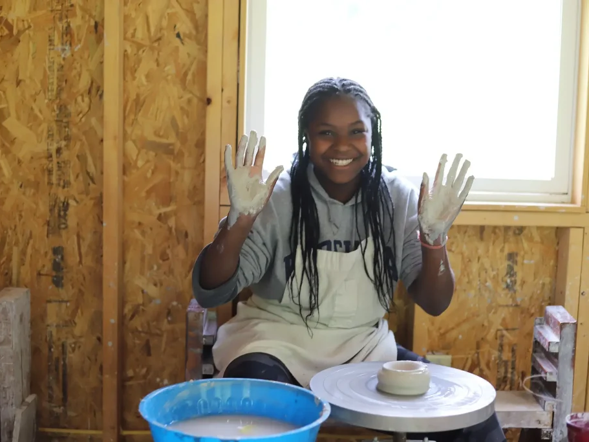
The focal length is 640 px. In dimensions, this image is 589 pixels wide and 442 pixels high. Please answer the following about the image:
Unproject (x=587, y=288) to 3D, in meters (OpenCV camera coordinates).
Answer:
(1.02, 0.23, 2.23)

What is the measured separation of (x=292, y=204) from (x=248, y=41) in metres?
0.67

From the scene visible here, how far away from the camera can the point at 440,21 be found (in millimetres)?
2211

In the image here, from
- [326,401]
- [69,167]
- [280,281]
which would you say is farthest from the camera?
[69,167]

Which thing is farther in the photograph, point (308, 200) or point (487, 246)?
point (487, 246)

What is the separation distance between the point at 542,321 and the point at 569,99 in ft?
2.62

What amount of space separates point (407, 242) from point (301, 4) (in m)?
0.92

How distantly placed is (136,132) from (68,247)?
1.53 feet

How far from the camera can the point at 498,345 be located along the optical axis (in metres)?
2.31

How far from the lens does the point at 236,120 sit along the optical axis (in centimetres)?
210

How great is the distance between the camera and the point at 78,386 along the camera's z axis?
7.44ft

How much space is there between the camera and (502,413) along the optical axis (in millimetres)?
1874

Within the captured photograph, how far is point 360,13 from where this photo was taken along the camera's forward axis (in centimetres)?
219

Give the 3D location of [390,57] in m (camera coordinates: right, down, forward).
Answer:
(0.33, -0.57, 2.21)

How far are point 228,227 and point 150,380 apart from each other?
0.90 m

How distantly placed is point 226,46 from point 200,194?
0.50m

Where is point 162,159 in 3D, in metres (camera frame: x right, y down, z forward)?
(-0.45, -0.21, 2.17)

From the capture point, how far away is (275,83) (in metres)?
2.22

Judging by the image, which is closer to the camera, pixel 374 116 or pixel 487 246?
pixel 374 116

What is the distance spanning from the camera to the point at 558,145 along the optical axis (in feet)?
7.49

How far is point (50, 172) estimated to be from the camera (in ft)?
7.12

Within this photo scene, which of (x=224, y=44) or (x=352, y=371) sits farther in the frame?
(x=224, y=44)

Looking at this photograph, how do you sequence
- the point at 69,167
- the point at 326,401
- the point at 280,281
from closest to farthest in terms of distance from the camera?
the point at 326,401, the point at 280,281, the point at 69,167
